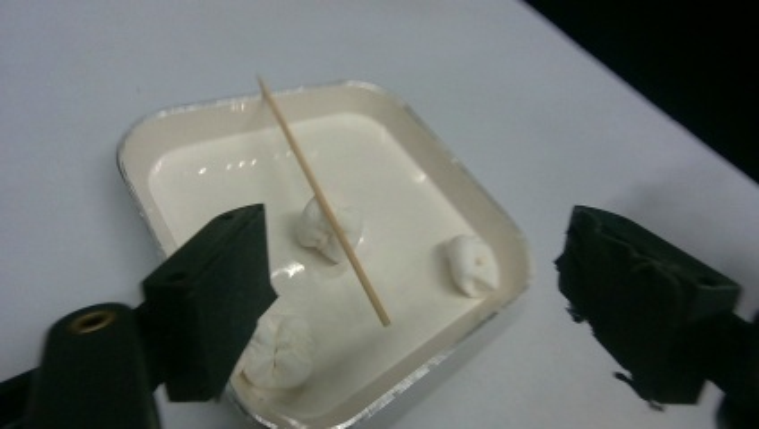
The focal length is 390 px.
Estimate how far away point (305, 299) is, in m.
0.16
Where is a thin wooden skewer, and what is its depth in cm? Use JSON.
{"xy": [328, 211], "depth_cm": 16.7}
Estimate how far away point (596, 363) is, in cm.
18.8
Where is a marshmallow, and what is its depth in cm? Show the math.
Location: (473, 265)
Endpoints: (462, 234), (482, 295)
Size in pixels = sqrt((482 - 462)^2 + (295 - 234)^2) = 64 px
True size ≈ 3.1 cm
Depth = focal length * true size / size in pixels = 390 * 3.1 / 64 = 18.9 cm
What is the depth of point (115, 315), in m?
0.06
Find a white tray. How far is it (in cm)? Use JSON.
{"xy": [206, 161], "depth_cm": 18.3}
